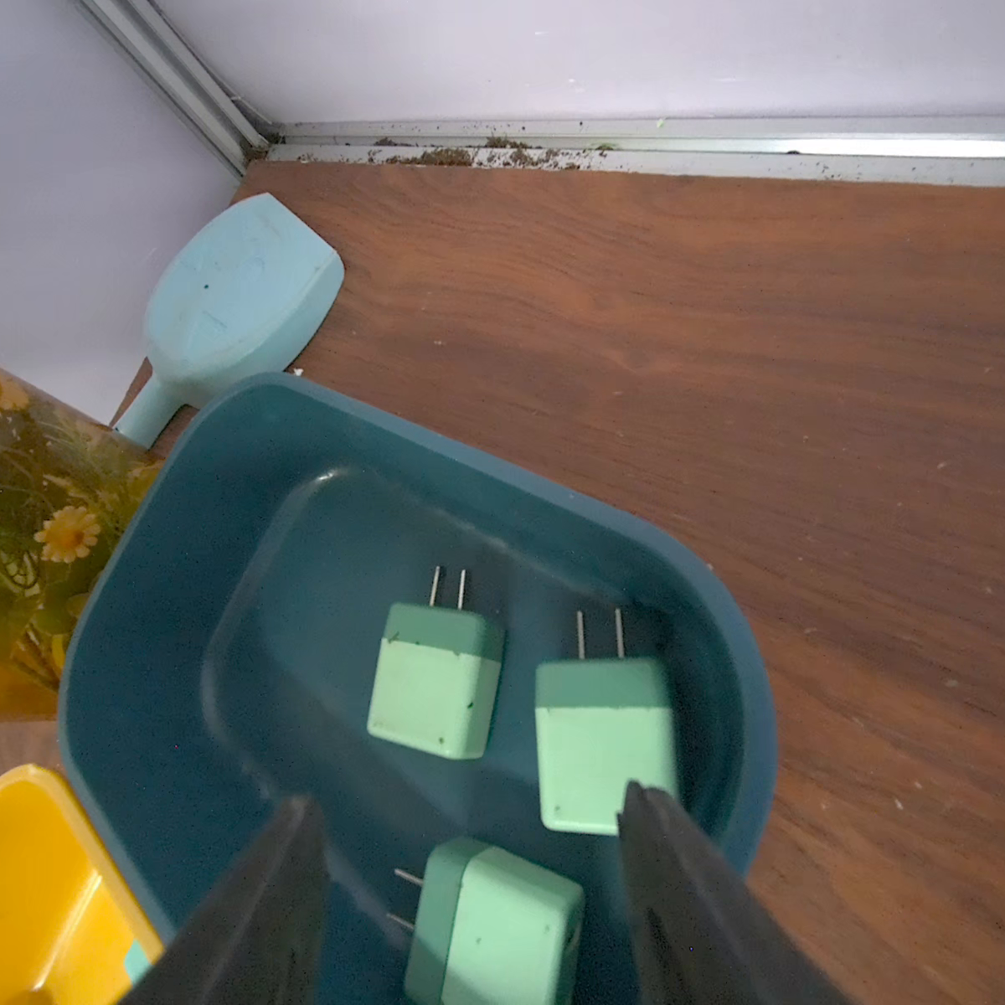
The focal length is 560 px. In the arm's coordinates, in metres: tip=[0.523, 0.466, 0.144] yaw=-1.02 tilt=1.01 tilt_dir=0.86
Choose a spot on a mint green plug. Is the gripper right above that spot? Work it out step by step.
Mint green plug: pixel (604, 709)
Where the gripper would land: (587, 825)
Offset right in the picture: about 0.009 m
Offset up in the picture: about 0.030 m
Picture right, in the arm's axes = (cos(yaw), sin(yaw)) = (cos(-1.02), sin(-1.02)) = (0.523, -0.852)
Picture up, in the arm's axes = (-sin(yaw), cos(yaw)) = (0.852, 0.523)
Move = offset right * picture right + offset up * picture up = 0.009 * (0.523, -0.852) + 0.030 * (0.852, 0.523) = (0.030, 0.008) m
Target = tip + move = (0.523, 0.466) + (0.030, 0.008) = (0.553, 0.474) m
Length of the move = sqrt(0.030^2 + 0.008^2) = 0.031 m
Lined up (within 0.02 m)? 0.031 >= 0.02, so no
